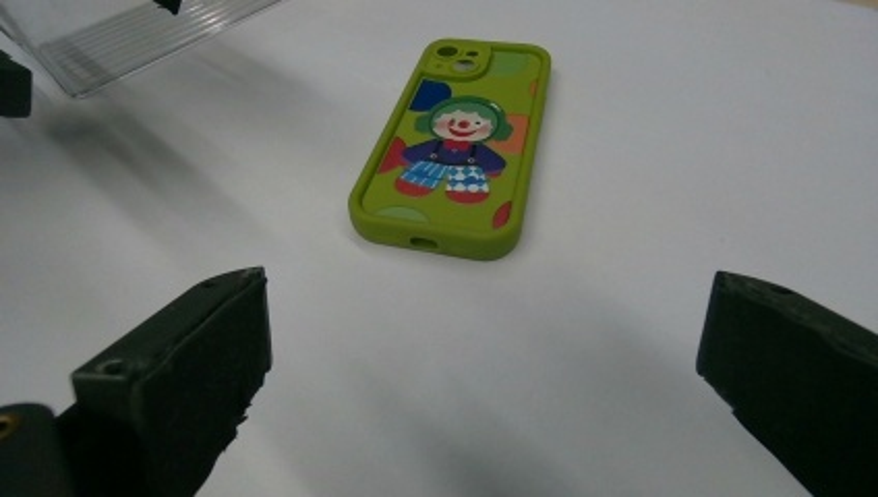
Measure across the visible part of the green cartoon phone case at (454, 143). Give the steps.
Actual span ~ 7.6 cm
Opposite edges: (383, 130), (533, 158)
Apparent span = sqrt((533 - 383)**2 + (158 - 130)**2) = 153 px
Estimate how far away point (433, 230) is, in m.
0.185
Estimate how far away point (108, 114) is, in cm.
27.8
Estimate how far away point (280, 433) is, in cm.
15.0
